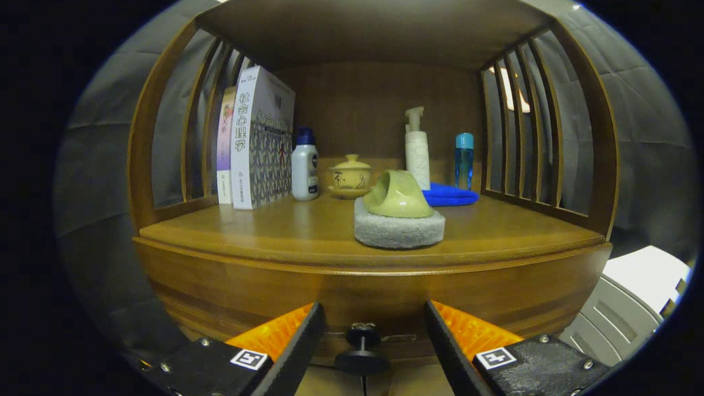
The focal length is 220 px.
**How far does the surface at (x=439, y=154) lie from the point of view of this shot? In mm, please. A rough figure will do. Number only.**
454

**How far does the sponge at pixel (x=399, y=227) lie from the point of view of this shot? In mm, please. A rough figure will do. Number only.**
152

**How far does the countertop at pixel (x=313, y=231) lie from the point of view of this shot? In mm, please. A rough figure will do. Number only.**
200

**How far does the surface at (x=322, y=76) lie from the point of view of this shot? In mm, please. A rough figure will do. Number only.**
451

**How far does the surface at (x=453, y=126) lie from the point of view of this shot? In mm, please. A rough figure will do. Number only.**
443

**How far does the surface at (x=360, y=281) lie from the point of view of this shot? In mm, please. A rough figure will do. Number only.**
136

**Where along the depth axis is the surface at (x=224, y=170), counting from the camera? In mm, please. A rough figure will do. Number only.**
332

